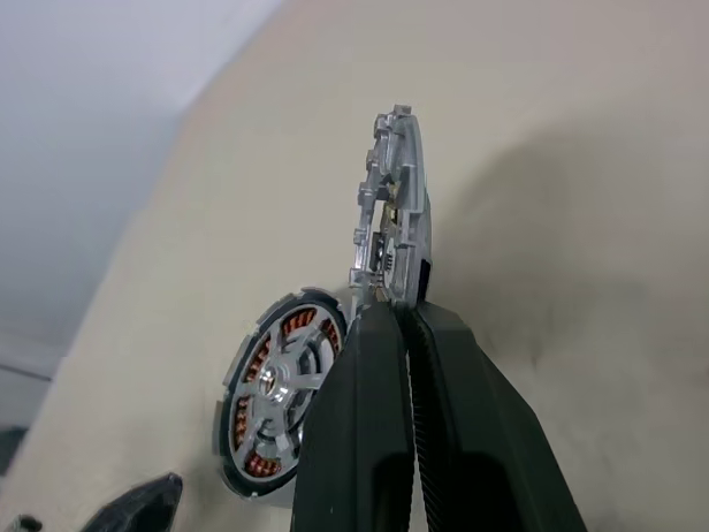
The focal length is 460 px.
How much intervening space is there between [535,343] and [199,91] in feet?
2.474

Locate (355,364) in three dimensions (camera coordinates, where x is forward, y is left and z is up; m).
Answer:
(0.072, 0.000, -0.016)

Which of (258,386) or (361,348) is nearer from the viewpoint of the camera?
(361,348)

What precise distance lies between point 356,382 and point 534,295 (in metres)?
0.087

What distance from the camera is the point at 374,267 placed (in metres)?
0.120

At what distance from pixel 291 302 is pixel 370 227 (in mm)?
79

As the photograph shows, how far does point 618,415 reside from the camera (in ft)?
0.355

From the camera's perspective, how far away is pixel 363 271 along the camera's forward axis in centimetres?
12.3

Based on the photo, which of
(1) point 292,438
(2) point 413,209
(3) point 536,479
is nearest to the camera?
(3) point 536,479

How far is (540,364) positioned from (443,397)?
7.3cm

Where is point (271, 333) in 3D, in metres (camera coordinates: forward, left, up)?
(0.193, 0.035, -0.029)

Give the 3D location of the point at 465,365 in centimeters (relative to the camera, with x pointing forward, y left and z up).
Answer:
(7.0, -1.7, -1.5)

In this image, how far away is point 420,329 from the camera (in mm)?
81

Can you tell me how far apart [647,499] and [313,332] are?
0.373 feet

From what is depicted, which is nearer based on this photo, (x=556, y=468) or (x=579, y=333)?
(x=556, y=468)

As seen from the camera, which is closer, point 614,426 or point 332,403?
point 332,403

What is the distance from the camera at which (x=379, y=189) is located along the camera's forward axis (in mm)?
122

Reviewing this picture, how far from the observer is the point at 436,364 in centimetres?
7.1

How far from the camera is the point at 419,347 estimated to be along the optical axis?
8.0cm

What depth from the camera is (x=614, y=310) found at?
4.64 inches

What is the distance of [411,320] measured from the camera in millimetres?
87

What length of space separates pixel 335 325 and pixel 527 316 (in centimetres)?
6.8

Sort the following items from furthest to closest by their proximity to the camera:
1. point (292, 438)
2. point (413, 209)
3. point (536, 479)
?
point (292, 438)
point (413, 209)
point (536, 479)
